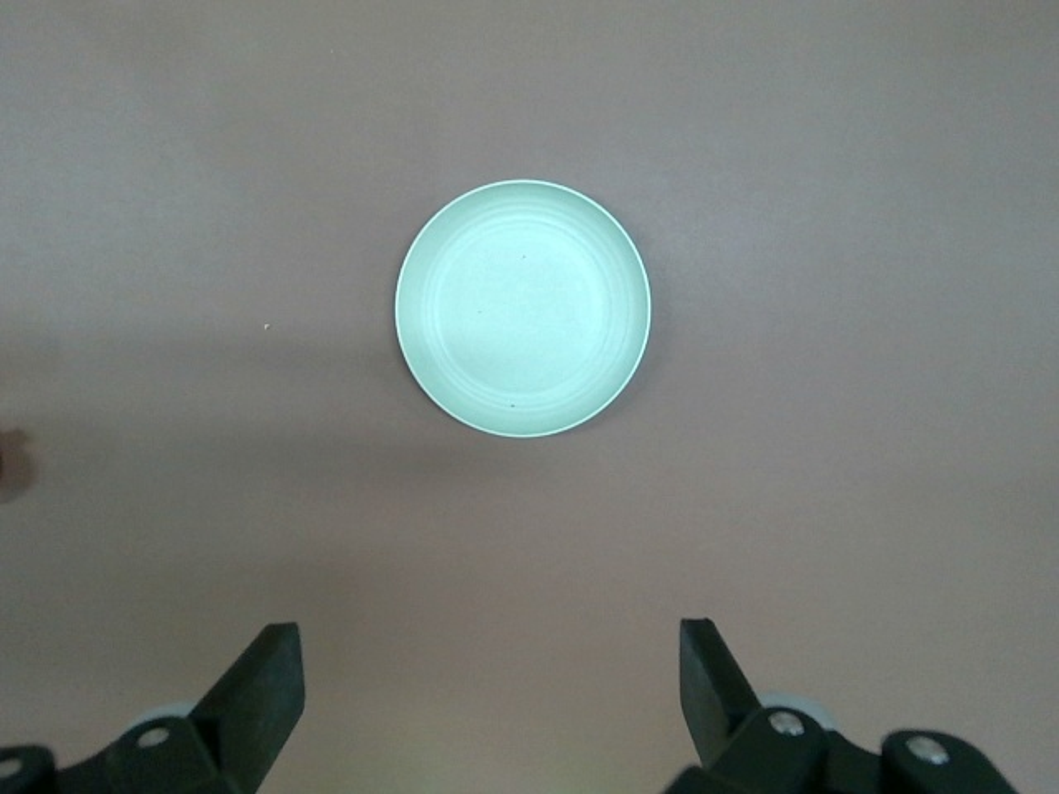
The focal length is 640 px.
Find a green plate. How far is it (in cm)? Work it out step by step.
Pixel: (523, 308)
Edges: (394, 309), (651, 309)
Span in the image = 651 − 394 = 257 px
True span ≈ 23.2 cm
Distance = focal length × true span / span in the image = 640 × 23.2 / 257 = 57.8 cm
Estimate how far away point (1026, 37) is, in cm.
55.7
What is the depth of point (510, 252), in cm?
58.3
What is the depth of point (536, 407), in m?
0.597
